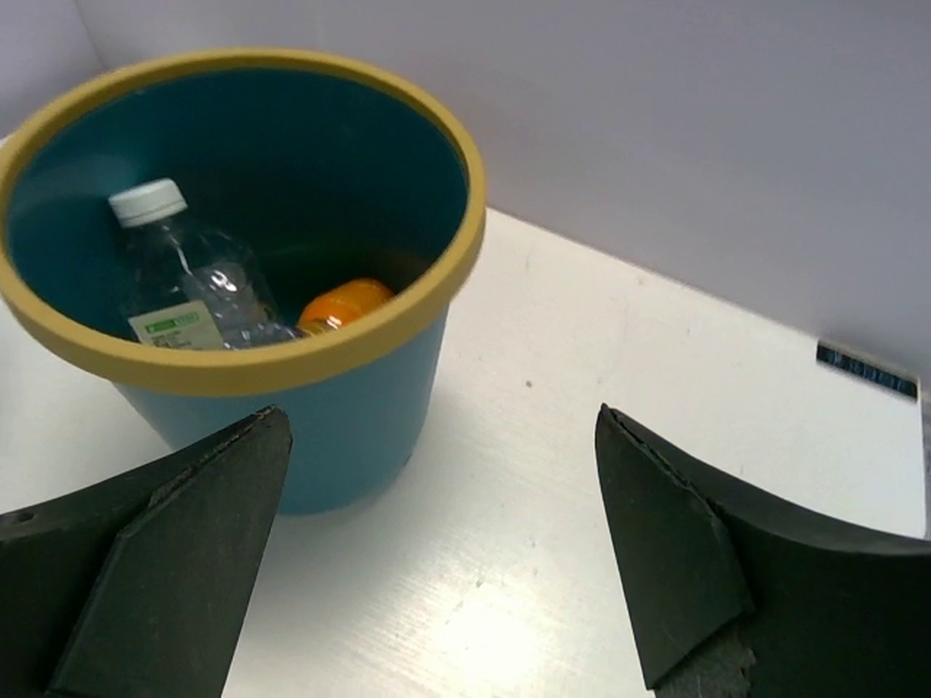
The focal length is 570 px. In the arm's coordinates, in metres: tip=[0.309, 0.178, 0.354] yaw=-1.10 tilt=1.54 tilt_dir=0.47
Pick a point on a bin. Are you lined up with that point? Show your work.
Bin: at (317, 156)
Where the gripper would land if lowered vertically: (417, 657)
Gap right in the image ≈ -0.094 m
Gap up in the image ≈ 0.289 m
Image right, in the arm's axes = (cos(yaw), sin(yaw)) = (cos(-1.10), sin(-1.10)) = (0.454, -0.891)
Image up, in the arm's axes = (-sin(yaw), cos(yaw)) = (0.891, 0.454)
Move = gap right * image right + gap up * image up = -0.094 * (0.454, -0.891) + 0.289 * (0.891, 0.454) = (0.215, 0.215) m
Goal = tip + move = (0.309, 0.178) + (0.215, 0.215) = (0.524, 0.393) m
Distance to move = sqrt(0.215^2 + 0.215^2) = 0.304 m
Lined up (within 0.02 m)? 0.304 >= 0.02, so no
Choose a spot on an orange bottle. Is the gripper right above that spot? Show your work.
Orange bottle: at (341, 306)
Where the gripper would land if lowered vertically: (417, 657)
Gap right in the image ≈ -0.075 m
Gap up in the image ≈ 0.227 m
Image right, in the arm's axes = (cos(yaw), sin(yaw)) = (cos(-1.10), sin(-1.10)) = (0.454, -0.891)
Image up, in the arm's axes = (-sin(yaw), cos(yaw)) = (0.891, 0.454)
Move = gap right * image right + gap up * image up = -0.075 * (0.454, -0.891) + 0.227 * (0.891, 0.454) = (0.168, 0.170) m
Goal = tip + move = (0.309, 0.178) + (0.168, 0.170) = (0.477, 0.348) m
Distance to move = sqrt(0.168^2 + 0.170^2) = 0.239 m
Lined up (within 0.02 m)? 0.239 >= 0.02, so no
